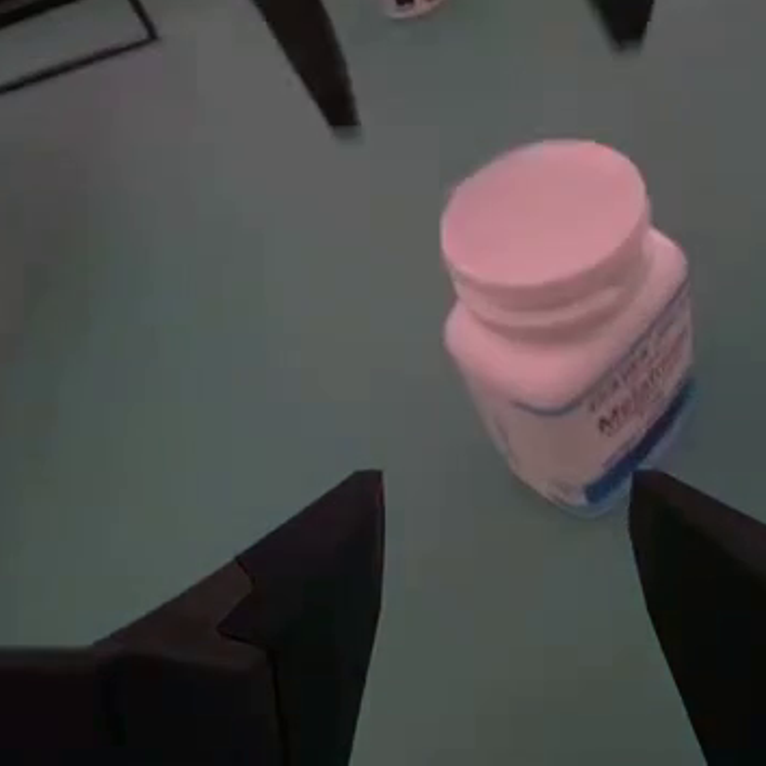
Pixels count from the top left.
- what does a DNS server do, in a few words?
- Translates domain names into IP addresses
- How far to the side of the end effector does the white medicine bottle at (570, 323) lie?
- 0.013 meters right.
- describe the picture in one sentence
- A pale, pinkish-looking bottle with a wide cap and a printed label stands on a grey-green surface in front of two dark gripper jaws, with some dark objects at the top edge.
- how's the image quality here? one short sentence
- It's dim and a bit blurry, with a pinkish color cast.
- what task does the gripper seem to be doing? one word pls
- Grasping
